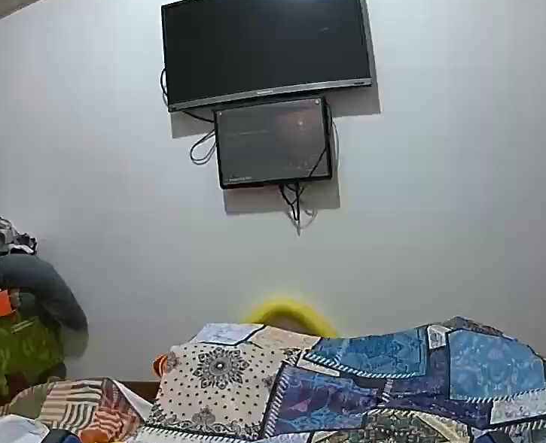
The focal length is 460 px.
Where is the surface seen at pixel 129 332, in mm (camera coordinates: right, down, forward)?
(-598, 446, 1833)

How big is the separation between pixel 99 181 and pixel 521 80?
165.8cm

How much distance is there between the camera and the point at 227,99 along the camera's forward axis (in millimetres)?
1609

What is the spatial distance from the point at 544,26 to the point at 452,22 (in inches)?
14.55

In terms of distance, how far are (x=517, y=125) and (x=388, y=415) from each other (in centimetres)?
126.9

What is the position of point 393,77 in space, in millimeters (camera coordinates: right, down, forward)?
(417, -520, 1559)

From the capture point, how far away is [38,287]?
165.6 centimetres

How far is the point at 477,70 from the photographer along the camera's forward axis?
1.50 meters

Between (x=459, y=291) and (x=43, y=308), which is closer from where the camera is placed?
(x=459, y=291)

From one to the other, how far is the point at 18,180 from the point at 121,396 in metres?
1.26

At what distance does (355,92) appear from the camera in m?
1.59

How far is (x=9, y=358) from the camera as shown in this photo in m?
1.51

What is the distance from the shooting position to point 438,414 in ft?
2.17

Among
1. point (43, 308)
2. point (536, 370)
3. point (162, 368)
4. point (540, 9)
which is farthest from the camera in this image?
point (43, 308)

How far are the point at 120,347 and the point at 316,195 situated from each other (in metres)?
1.03

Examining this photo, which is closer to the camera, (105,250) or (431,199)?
(431,199)

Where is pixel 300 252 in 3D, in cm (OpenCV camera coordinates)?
(9.7, 11.0, 167.3)

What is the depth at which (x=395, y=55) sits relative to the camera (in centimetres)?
155.0

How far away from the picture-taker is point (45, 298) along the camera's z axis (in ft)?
5.54

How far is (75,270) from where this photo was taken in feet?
6.10

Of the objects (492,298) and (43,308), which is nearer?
(492,298)

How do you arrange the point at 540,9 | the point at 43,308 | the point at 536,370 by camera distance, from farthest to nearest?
the point at 43,308
the point at 540,9
the point at 536,370

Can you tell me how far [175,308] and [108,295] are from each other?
0.30 metres
